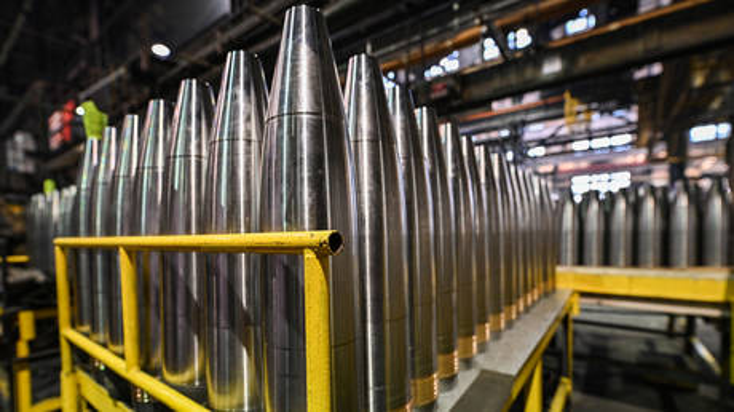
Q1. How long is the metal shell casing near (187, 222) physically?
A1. Around 68.0 cm, longest side.

